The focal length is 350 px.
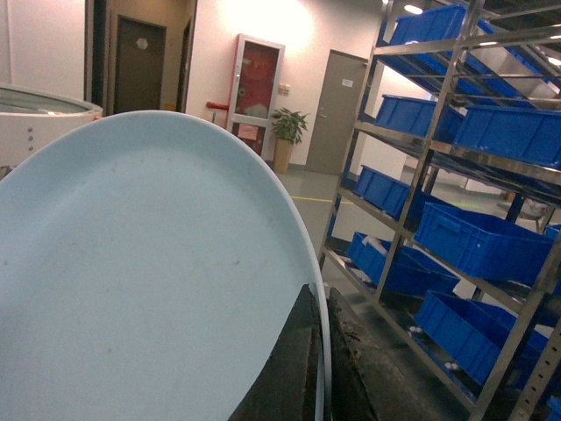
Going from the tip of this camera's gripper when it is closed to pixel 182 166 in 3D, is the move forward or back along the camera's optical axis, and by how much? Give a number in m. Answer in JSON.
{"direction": "forward", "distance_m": 0.038}

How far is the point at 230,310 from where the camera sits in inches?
4.65

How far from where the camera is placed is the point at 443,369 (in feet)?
4.73

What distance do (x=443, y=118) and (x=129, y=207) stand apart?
64.84 inches

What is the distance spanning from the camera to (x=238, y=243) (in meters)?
0.12

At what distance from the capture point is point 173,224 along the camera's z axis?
139 mm

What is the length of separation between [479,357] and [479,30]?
1364 mm

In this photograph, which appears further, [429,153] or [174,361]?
[429,153]

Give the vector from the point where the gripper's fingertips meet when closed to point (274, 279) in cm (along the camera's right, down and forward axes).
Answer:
(-1.3, -0.4, 1.0)

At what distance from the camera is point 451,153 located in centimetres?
146.9

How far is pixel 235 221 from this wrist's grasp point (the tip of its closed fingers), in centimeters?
4.2

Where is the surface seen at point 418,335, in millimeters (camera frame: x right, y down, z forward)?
(630, 555, 1667)

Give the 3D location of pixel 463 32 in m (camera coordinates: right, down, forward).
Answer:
(0.745, -0.782, 1.465)

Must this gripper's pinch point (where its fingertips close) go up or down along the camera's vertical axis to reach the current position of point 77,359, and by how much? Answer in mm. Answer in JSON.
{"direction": "down", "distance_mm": 29}

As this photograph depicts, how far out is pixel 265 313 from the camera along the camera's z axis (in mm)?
112

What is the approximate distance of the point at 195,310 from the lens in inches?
4.86

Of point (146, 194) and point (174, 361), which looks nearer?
point (174, 361)

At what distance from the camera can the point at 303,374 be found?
0.220 ft

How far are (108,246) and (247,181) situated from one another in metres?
0.07

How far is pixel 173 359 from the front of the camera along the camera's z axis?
0.12m

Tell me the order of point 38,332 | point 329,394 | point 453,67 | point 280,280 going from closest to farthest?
1. point 329,394
2. point 280,280
3. point 38,332
4. point 453,67

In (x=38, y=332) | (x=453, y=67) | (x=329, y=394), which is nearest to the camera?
(x=329, y=394)

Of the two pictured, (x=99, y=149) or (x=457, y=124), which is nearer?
(x=99, y=149)

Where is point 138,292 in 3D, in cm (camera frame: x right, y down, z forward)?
(-5.6, 2.8, 13.3)

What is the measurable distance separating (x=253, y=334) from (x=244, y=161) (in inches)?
2.22

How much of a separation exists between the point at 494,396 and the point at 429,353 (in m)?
0.35

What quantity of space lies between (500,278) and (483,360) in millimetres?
365
